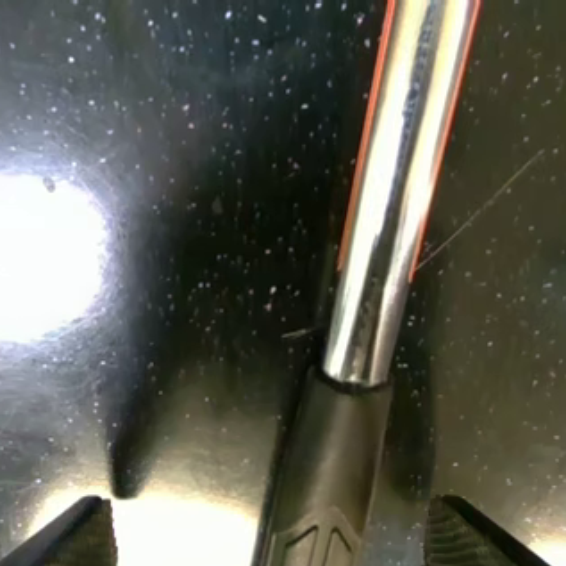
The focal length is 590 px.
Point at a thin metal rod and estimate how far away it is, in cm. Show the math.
Position in the image: (374, 261)
Opposite edges: (353, 179), (430, 196)
Apparent span = √((430 − 353)² + (196 − 179)²) = 79 px
Real span ≈ 1.0 cm
Distance = focal length × real span / apparent span = 590 × 1.0 / 79 = 7.5 cm
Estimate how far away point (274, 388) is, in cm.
9.6
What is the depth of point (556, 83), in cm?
7.8
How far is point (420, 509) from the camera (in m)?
0.10
